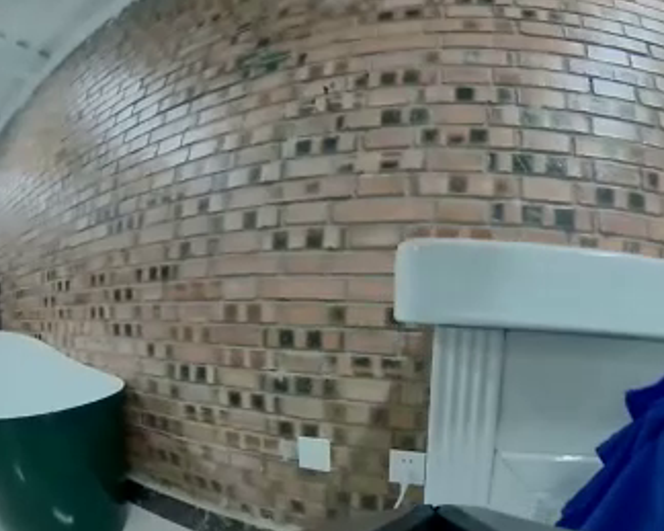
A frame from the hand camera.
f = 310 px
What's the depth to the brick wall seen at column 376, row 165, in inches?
29.6
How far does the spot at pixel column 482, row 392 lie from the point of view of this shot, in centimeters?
17.8
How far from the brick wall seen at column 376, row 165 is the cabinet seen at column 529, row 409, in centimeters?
67.7
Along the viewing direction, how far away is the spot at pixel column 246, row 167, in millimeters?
910
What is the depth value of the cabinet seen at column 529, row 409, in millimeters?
164
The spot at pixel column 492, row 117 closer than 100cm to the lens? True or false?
True.
